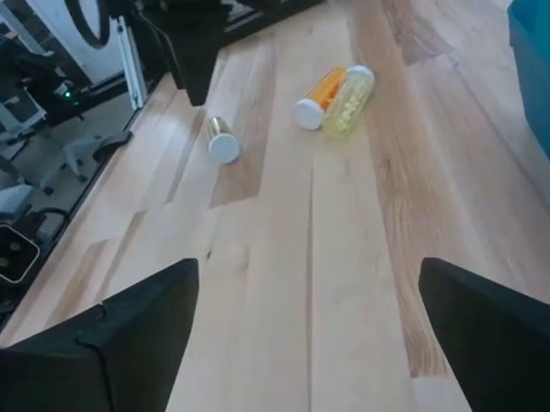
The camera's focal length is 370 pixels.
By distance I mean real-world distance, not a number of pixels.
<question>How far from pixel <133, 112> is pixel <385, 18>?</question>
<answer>About 38.4 cm.</answer>
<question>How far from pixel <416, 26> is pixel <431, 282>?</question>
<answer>About 34.9 cm.</answer>
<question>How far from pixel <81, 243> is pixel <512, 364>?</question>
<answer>About 36.9 cm.</answer>
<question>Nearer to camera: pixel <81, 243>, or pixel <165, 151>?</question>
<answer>Pixel <81, 243>.</answer>
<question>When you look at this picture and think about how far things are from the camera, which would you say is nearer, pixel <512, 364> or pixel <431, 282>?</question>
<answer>Pixel <512, 364>.</answer>
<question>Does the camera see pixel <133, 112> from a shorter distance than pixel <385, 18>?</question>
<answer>Nope.</answer>
